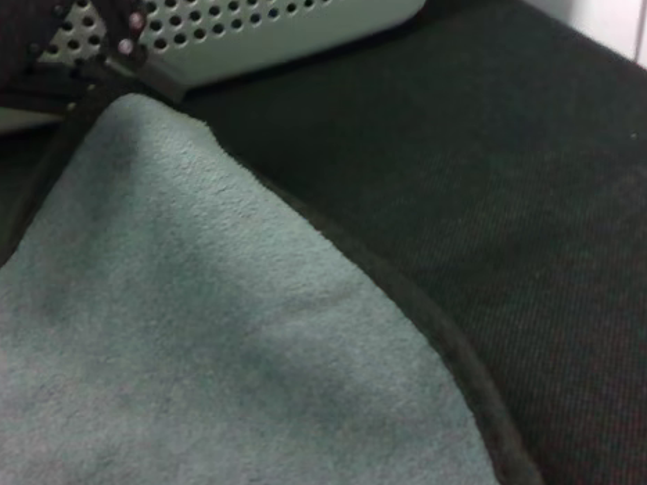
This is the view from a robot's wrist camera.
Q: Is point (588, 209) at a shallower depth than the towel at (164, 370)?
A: nope
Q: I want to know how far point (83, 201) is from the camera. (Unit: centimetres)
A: 37.1 centimetres
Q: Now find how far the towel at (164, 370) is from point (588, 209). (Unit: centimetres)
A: 18.7 centimetres
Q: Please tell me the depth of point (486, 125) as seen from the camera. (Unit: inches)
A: 16.1 inches
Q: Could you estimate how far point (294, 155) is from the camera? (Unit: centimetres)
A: 40.3 centimetres
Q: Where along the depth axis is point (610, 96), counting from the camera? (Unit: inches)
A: 16.4 inches
